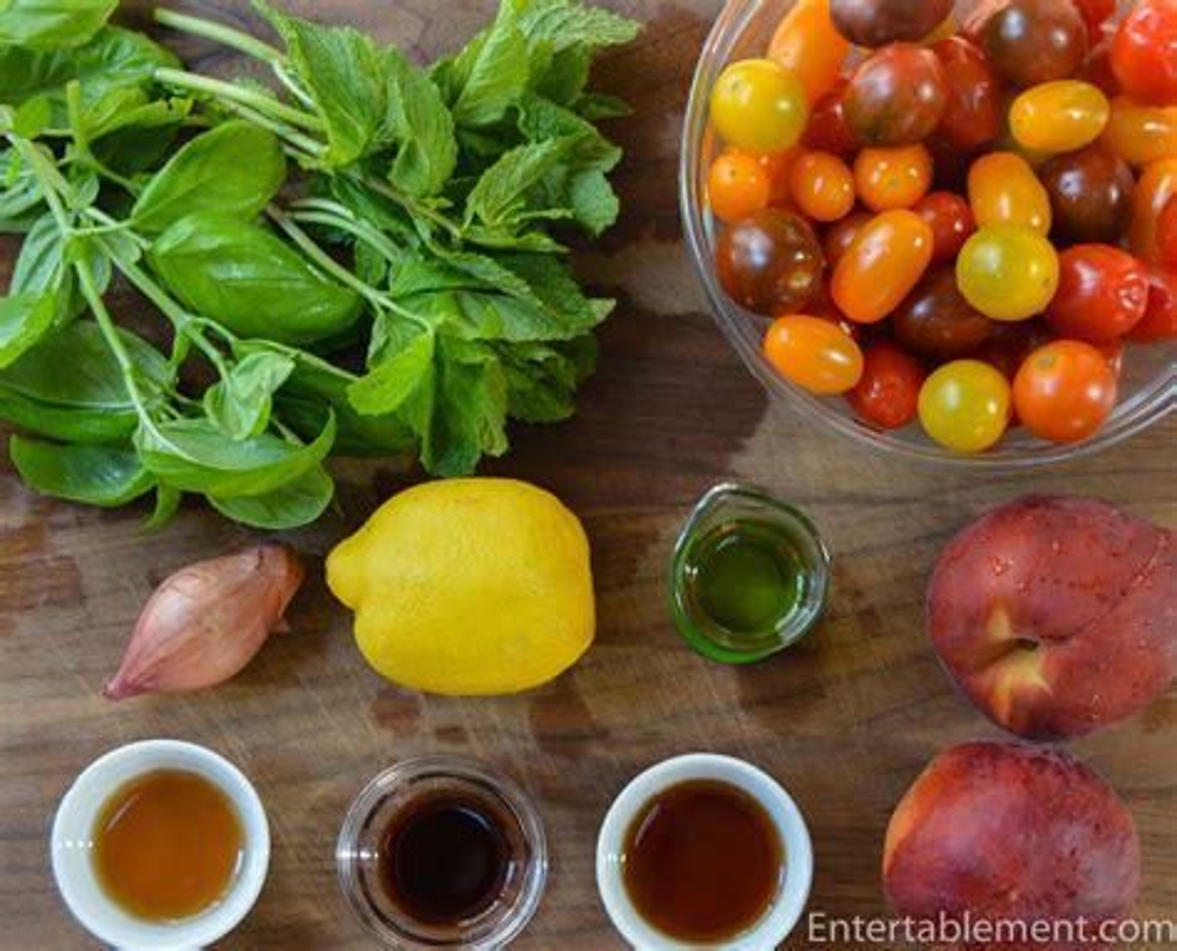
How far away does the red cherry tomato at pixel [1098, 294] sit from the point where this was shot in millimetres?
=> The camera sees the red cherry tomato at pixel [1098, 294] at a depth of 680 mm.
Can you estimate how long the cherry tomato at pixel [882, 266] is in millimetres?
=> From one end to the other, the cherry tomato at pixel [882, 266] is roughly 35 mm.
what's the real distance the cherry tomato at pixel [882, 266] to the dark purple tomato at pixel [771, 261]
Use millimetres.
=> The vector from the cherry tomato at pixel [882, 266] to the dark purple tomato at pixel [771, 261] has a length of 32 mm.
In the real world, how wide is the yellow lemon in millimetres?
=> Edge to edge, the yellow lemon spans 65 mm.
What does the nectarine at pixel [1056, 614] measure across in millimetres?
=> The real-world width of the nectarine at pixel [1056, 614] is close to 74 mm.
